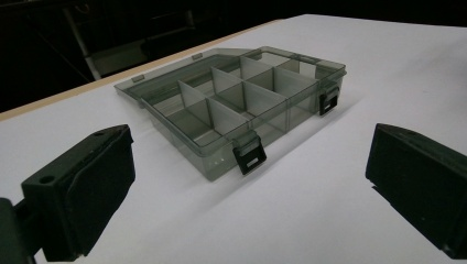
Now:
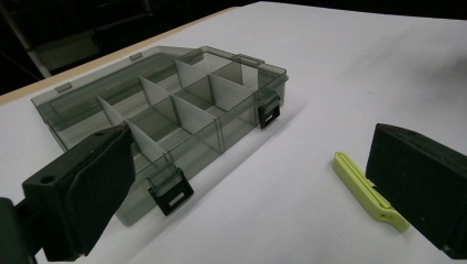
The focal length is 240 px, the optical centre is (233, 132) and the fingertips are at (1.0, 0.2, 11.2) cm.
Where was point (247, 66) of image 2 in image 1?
[305, 63]
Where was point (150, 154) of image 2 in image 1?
[224, 127]
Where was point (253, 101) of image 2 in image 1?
[316, 89]
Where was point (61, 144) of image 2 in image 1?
[157, 113]
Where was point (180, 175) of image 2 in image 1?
[258, 141]
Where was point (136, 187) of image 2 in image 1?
[219, 148]
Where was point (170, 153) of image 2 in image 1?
[251, 121]
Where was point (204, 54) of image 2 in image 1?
[262, 54]
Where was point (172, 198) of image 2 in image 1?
[249, 161]
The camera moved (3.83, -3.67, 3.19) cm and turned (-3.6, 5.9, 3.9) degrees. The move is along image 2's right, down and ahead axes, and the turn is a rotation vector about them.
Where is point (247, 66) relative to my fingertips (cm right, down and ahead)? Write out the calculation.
In image 1: (305, 63)
Lens distortion: small
With the camera's turn undone = (305, 63) rotated by (3.6, -5.9, -3.9) degrees = (275, 44)
Parallax in x = 275 - 247 = 28 px
Pixels from centre = 275 - 233 = 42 px
Depth = (focal length * move right - pixels from centre * move ahead) / parallax = (240 * 3.83 - 42 * 3.19) / 28 = (919.2 - 133.98) / 28 = 785.22 / 28 = 28.0 cm
Right of the camera = (x - centre x) * depth / focal length = (247 - 233) * 28.0 / 240 = 1.6 cm
Down from the camera = (y - centre y) * depth / focal length = (66 - 132) * 28.0 / 240 = -7.7 cm
From the fingertips = (right, down, depth) - fingertips = (1.6, -7.7, 28.0) - (1.0, 0.2, 11.2) = (0.6, -7.9, 16.8) cm
Is that point where the fingertips would close? no
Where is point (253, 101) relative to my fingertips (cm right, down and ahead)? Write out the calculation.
In image 1: (316, 89)
Lens distortion: small
With the camera's turn undone = (316, 89) rotated by (3.6, -5.9, -3.9) degrees = (287, 70)
Parallax in x = 287 - 253 = 34 px
Pixels from centre = 287 - 233 = 54 px
Depth = (focal length * move right - pixels from centre * move ahead) / parallax = (240 * 3.83 - 54 * 3.19) / 34 = (919.2 - 172.26) / 34 = 746.94 / 34 = 22.0 cm
Right of the camera = (x - centre x) * depth / focal length = (253 - 233) * 22.0 / 240 = 1.8 cm
Down from the camera = (y - centre y) * depth / focal length = (101 - 132) * 22.0 / 240 = -2.8 cm
From the fingertips = (right, down, depth) - fingertips = (1.8, -2.8, 22.0) - (1.0, 0.2, 11.2) = (0.8, -3.0, 10.8) cm
Is that point where the fingertips would close? no
